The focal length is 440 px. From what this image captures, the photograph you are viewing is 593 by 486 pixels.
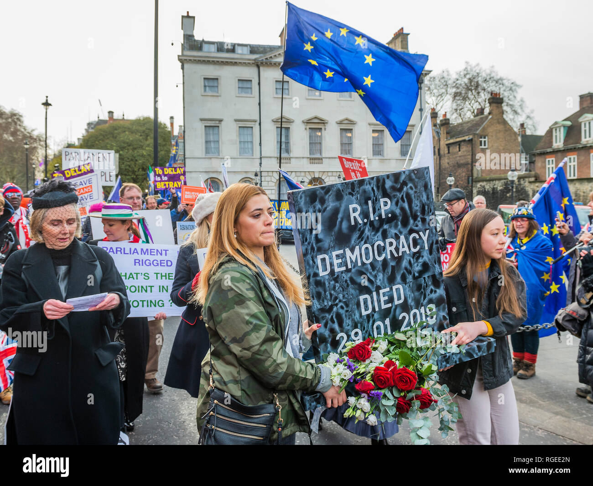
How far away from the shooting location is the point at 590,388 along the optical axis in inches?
181

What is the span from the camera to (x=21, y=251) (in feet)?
8.97

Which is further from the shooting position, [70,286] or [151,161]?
[151,161]

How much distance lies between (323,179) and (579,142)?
23432 millimetres

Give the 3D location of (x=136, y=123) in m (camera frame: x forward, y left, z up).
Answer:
(54.28, 19.80, 14.80)

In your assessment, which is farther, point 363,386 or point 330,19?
point 330,19

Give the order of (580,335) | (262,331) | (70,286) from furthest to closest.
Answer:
(580,335)
(70,286)
(262,331)

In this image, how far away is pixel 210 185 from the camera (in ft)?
28.6

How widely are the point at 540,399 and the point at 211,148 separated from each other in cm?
3191

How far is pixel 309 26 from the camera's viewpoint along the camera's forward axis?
440cm

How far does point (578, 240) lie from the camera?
6.18 metres

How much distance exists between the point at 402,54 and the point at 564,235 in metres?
4.03

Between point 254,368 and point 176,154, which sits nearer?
point 254,368

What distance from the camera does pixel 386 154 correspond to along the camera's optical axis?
36.2m

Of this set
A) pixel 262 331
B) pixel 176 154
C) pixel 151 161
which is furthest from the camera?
pixel 151 161

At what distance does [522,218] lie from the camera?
17.9ft

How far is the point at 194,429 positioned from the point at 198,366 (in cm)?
99

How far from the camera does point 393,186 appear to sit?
2279mm

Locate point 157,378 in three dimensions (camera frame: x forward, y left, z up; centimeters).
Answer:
(536, 170, -166)

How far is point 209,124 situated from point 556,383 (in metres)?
32.1

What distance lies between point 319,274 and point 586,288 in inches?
92.5

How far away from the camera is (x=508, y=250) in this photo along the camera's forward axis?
19.0ft

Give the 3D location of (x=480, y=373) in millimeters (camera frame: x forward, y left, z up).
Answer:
(2701, -1134, -801)
